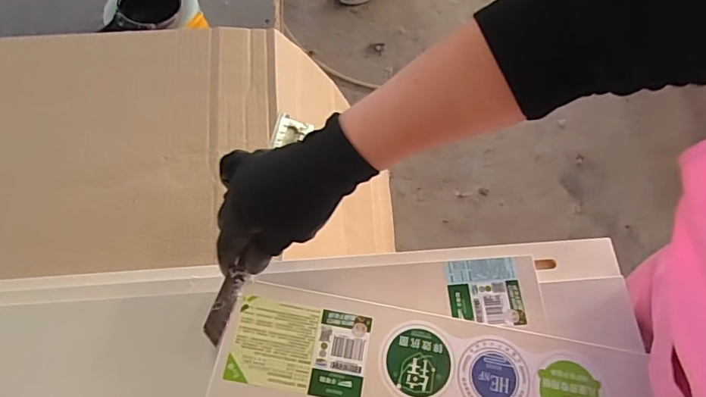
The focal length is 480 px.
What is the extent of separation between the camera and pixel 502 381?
37.9 centimetres

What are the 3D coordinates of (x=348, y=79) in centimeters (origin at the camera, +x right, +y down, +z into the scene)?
(-1.3, -36.4, 147.6)

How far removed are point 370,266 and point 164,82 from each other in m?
0.316

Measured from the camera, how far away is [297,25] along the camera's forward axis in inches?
60.74

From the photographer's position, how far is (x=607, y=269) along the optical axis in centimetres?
44.9

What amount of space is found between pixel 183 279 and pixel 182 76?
0.248m

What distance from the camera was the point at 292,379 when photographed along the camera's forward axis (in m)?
0.366

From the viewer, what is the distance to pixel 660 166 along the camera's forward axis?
1310 millimetres

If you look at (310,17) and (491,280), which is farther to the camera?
(310,17)

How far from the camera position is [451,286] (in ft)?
1.417

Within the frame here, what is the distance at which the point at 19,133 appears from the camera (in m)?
0.524

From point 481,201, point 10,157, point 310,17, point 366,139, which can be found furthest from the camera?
point 310,17

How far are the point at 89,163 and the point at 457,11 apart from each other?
1.374 meters

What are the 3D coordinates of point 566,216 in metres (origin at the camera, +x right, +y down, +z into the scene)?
(0.587, 0.049, 1.327)

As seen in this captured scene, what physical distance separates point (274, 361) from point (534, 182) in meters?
1.107

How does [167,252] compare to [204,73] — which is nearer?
[167,252]

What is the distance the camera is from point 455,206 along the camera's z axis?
1.306 meters

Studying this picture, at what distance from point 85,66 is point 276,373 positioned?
41.5 centimetres

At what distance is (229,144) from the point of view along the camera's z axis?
0.528 m

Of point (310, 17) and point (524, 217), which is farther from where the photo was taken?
point (310, 17)

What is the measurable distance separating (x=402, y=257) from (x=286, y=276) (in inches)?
4.26

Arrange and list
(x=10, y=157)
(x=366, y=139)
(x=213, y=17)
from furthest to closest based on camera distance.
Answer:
(x=213, y=17) → (x=10, y=157) → (x=366, y=139)

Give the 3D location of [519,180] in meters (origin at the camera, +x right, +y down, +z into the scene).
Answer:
(0.452, -0.048, 1.314)
